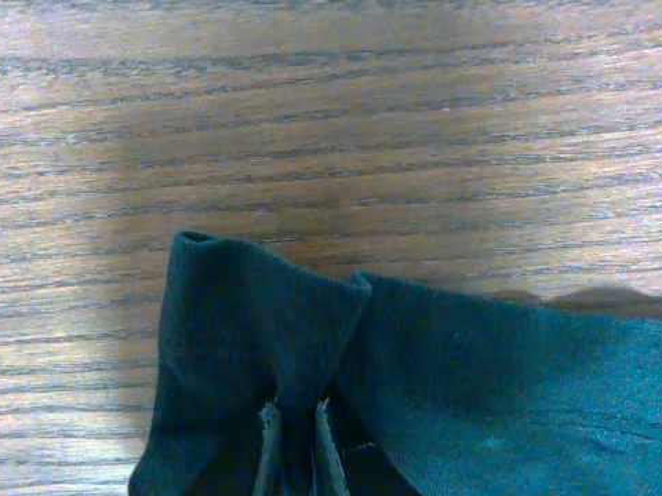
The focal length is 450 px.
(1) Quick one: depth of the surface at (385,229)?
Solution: Roughly 9.4 centimeters.
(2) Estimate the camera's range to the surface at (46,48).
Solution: 8.7 centimeters.
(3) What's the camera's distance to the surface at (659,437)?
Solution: Depth: 10.5 centimeters.
